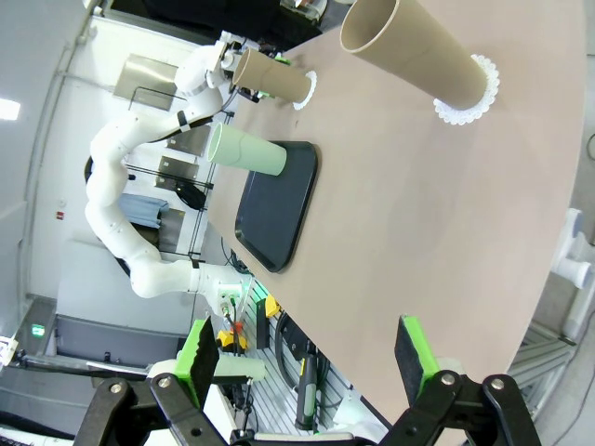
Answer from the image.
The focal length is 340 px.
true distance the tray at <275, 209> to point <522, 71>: 0.54 m
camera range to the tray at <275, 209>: 0.72 m
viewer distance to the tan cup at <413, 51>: 0.26 m
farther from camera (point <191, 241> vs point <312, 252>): point <191, 241>
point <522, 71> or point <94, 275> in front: point <522, 71>
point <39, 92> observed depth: 2.59 m
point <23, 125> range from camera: 2.47 m
